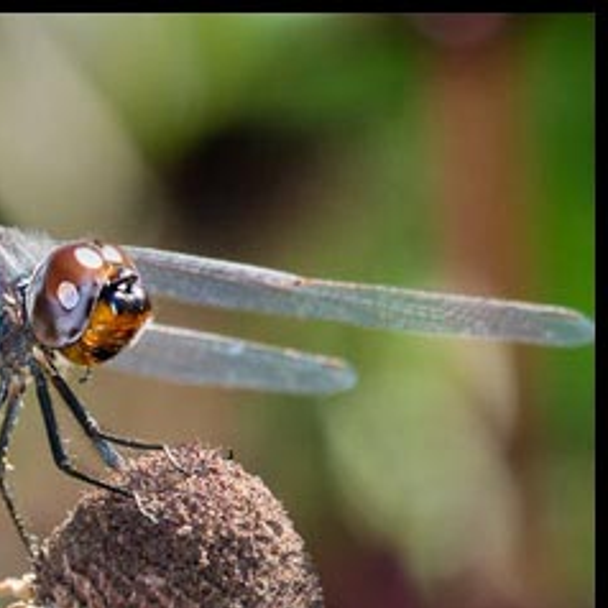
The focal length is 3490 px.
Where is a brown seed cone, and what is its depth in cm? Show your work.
Location: (187, 563)
Edges: (57, 530), (320, 599)
Size in pixels = sqrt((320 - 57)^2 + (599 - 530)^2) = 272 px
Physical size: about 1.4 cm
Depth = focal length * physical size / size in pixels = 3490 * 1.4 / 272 = 18.0 cm
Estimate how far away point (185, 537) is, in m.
0.182
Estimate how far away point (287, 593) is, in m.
0.183
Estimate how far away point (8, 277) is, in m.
0.210
